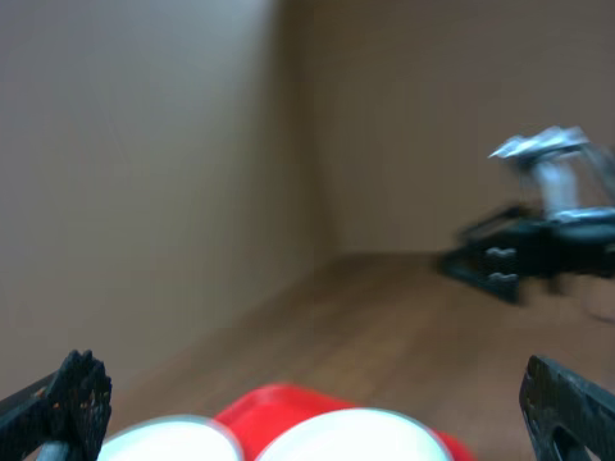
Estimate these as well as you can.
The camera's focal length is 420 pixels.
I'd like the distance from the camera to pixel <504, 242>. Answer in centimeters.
32.2 centimeters or so.
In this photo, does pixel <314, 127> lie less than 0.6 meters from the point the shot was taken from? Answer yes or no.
No
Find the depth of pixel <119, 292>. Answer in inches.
Its depth is about 26.2 inches.
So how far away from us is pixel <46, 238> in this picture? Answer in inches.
I'd estimate 22.9 inches.
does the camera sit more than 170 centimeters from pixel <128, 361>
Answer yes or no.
No
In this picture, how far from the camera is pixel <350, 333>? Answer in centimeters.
Pixel <350, 333> sits about 67.3 centimeters away.
